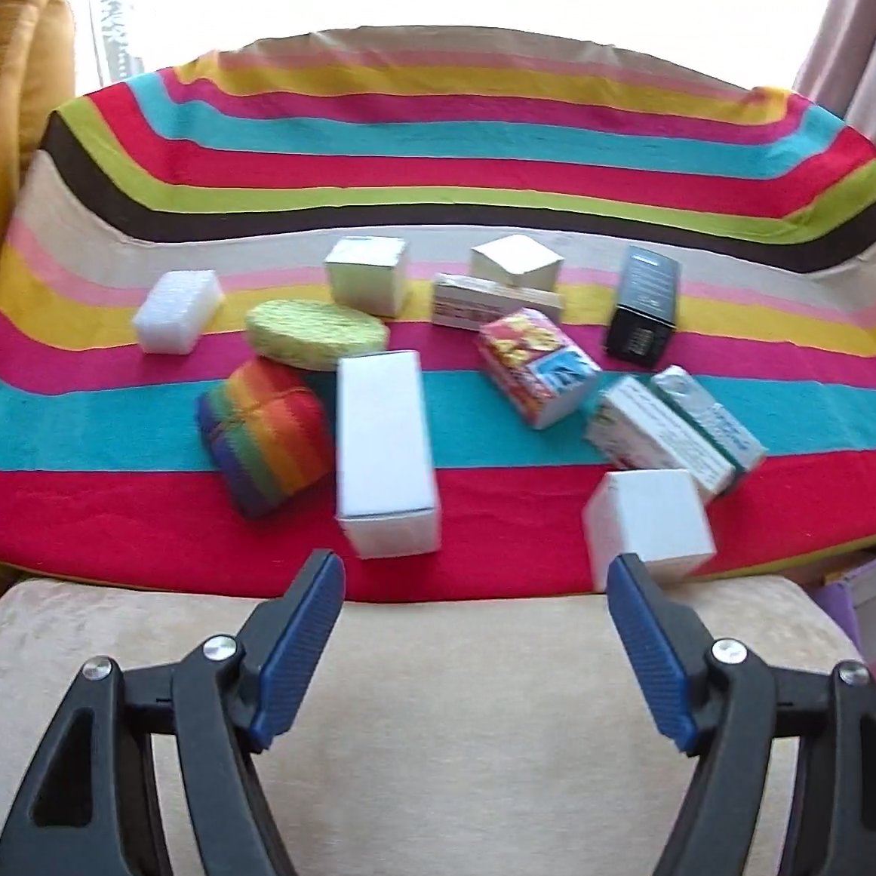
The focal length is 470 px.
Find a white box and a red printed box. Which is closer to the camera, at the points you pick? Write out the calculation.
White box: pixel (388, 506), depth ≈ 16.5 cm
Red printed box: pixel (530, 357), depth ≈ 23.3 cm
Compare the depths: 16.5 < 23.3
Closer to the camera: white box
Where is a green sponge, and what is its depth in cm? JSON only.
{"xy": [296, 333], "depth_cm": 20.6}
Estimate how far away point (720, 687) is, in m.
0.066
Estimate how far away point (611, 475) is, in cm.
18.2
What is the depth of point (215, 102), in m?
0.373
